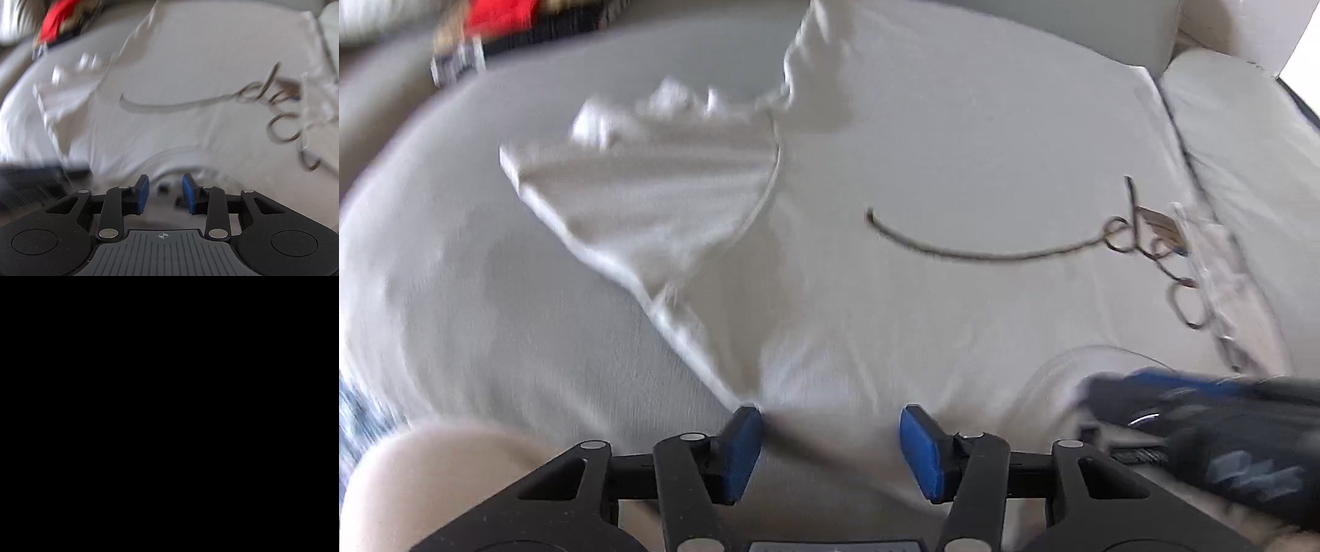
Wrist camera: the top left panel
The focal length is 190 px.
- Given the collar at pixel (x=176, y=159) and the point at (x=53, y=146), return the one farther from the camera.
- The point at (x=53, y=146) is the more distant one.
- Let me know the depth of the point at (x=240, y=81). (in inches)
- The point at (x=240, y=81) sits about 9.1in away.
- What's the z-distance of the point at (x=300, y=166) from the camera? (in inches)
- Looks like 5.9in.
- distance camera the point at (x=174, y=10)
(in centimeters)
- The depth is 39.4cm.
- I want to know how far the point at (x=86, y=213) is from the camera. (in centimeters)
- Roughly 7.1cm from the viewpoint.
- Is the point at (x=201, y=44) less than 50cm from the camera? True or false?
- true
